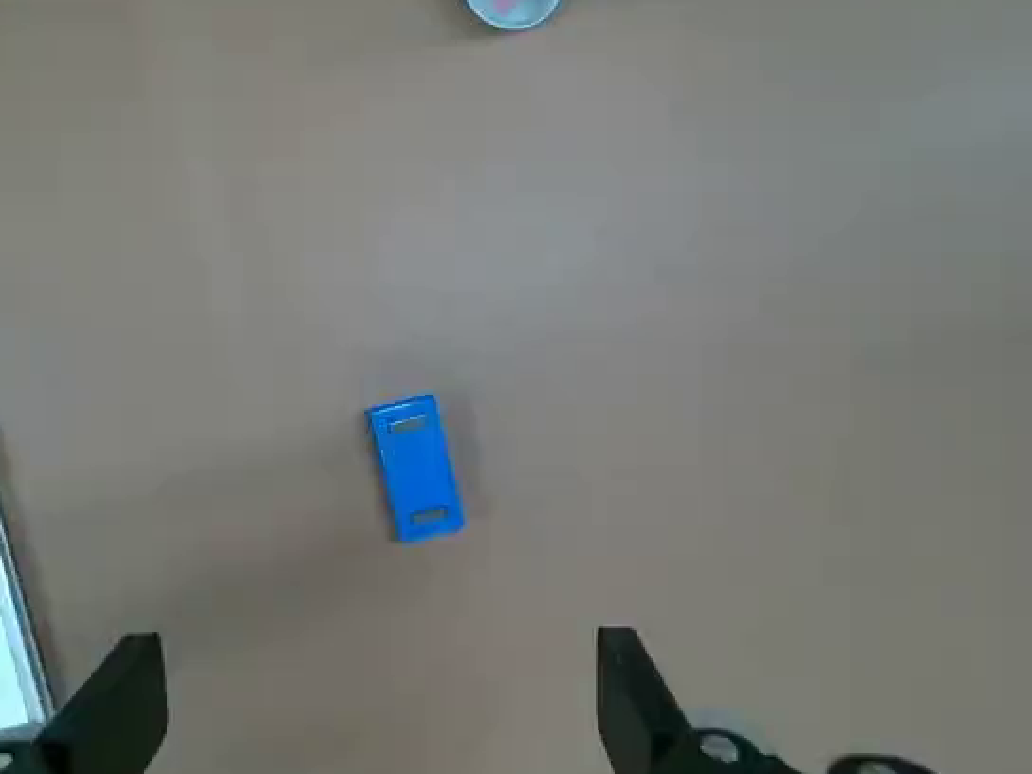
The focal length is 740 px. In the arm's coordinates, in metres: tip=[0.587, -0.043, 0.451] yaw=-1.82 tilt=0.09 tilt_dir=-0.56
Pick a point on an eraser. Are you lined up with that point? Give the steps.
Eraser: pixel (416, 465)
Spot straight below the gripper: (404, 431)
Gap right in the image ~ 0.009 m
Gap up in the image ~ -0.027 m
Image right, in the arm's axes = (cos(yaw), sin(yaw)) = (cos(-1.82), sin(-1.82)) = (-0.247, -0.969)
Image up, in the arm's axes = (-sin(yaw), cos(yaw)) = (0.969, -0.247)
Move = gap right * image right + gap up * image up = 0.009 * (-0.247, -0.969) + (-0.027) * (0.969, -0.247) = (-0.028, -0.002) m
New position = tip + move = (0.587, -0.043) + (-0.028, -0.002) = (0.559, -0.045) m
Distance to move = sqrt((-0.028)**2 + (-0.002)**2) = 0.028 m
Lined up (within 0.02 m)? 0.028 >= 0.02, so no
